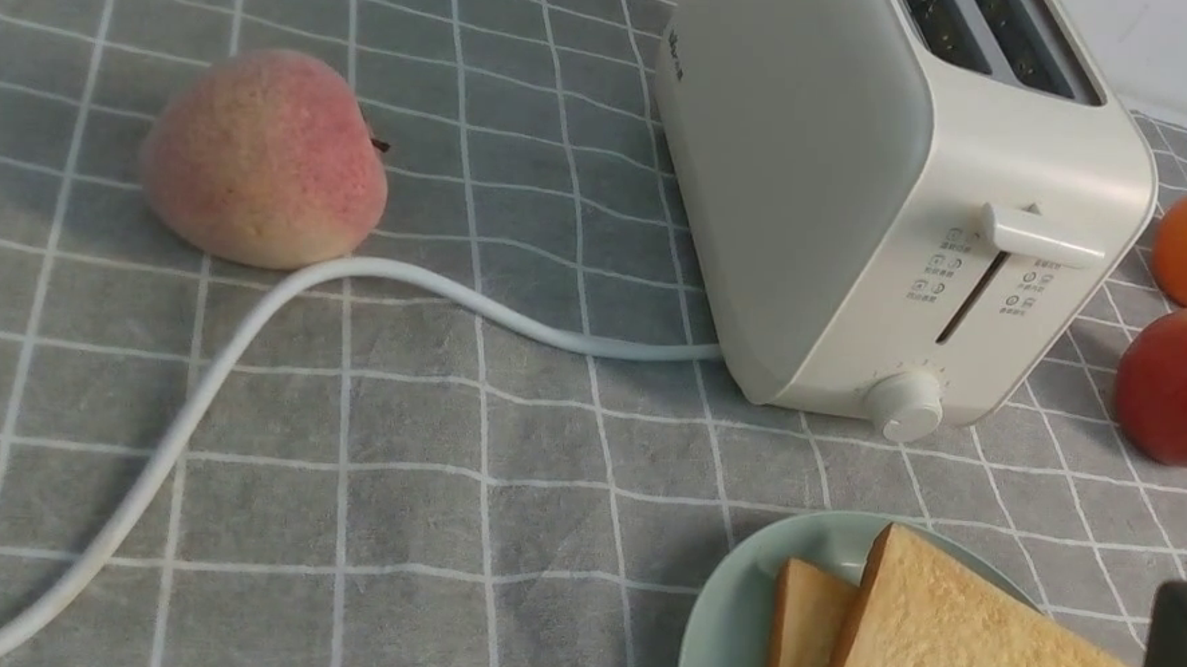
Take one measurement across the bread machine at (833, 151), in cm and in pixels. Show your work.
True size ≈ 18.5 cm
Edges: (680, 191), (1104, 81)
Apparent size = √((1104 − 680)² + (191 − 81)²) = 438 px
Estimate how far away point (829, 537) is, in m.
0.471
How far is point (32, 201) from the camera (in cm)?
40.8
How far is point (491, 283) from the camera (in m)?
0.490
